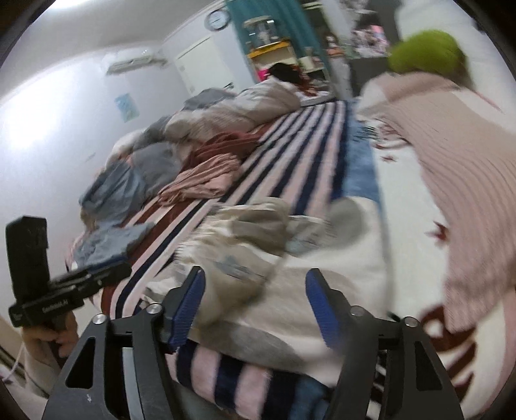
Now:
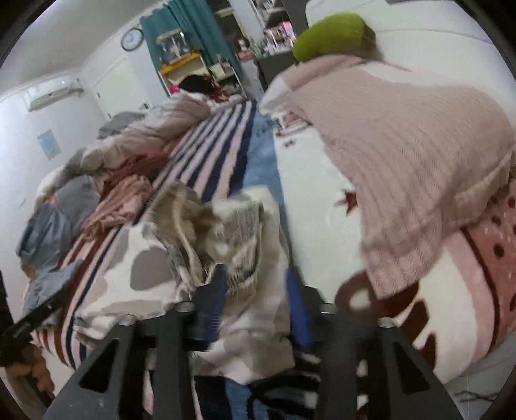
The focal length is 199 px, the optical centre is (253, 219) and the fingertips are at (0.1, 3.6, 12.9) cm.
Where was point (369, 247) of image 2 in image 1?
[450, 284]
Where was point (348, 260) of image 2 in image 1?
[431, 291]
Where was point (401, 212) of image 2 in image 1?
[482, 260]
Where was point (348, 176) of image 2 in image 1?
[442, 210]
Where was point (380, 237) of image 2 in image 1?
[461, 278]
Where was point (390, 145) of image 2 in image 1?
[484, 193]
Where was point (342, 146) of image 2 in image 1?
[440, 177]
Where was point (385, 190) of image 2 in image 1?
[474, 236]
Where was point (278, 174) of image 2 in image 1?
[378, 189]
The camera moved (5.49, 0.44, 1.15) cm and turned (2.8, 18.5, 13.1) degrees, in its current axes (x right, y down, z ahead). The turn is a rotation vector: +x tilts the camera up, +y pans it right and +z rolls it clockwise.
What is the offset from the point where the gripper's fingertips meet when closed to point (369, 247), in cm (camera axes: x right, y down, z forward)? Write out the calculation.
In image 1: (450, 284)
Lens distortion: too large to triangulate
Estimated depth ≈ 15.6 cm
Right of the camera ≈ 10.5 cm
Down from the camera ≈ 2.5 cm
Offset = (right, down, depth) - fingertips = (10.5, 2.5, 15.6) - (0.1, 3.6, 12.9) = (10.4, -1.1, 2.7) cm
Would the fingertips close on that exact spot? no
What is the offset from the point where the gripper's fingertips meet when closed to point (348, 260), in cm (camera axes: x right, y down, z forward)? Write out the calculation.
In image 1: (431, 291)
Lens distortion: too large to triangulate
Estimated depth ≈ 17.1 cm
Right of the camera ≈ 9.1 cm
Down from the camera ≈ 3.9 cm
Offset = (right, down, depth) - fingertips = (9.1, 3.9, 17.1) - (0.1, 3.6, 12.9) = (9.0, 0.3, 4.2) cm
Would the fingertips close on that exact spot? no
